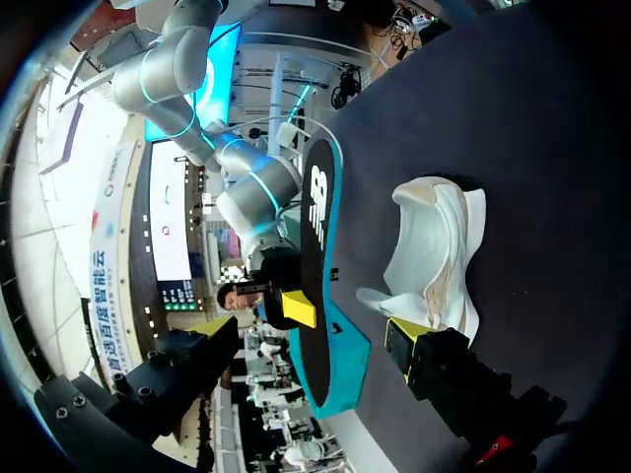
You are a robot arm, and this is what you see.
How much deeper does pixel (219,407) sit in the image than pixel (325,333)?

4.38 m

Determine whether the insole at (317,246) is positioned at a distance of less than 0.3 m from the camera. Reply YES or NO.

YES

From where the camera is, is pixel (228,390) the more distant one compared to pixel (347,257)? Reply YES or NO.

YES

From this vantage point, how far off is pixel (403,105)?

0.31 m

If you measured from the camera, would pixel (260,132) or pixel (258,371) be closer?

Pixel (260,132)

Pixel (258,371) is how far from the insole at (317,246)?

6.27 m

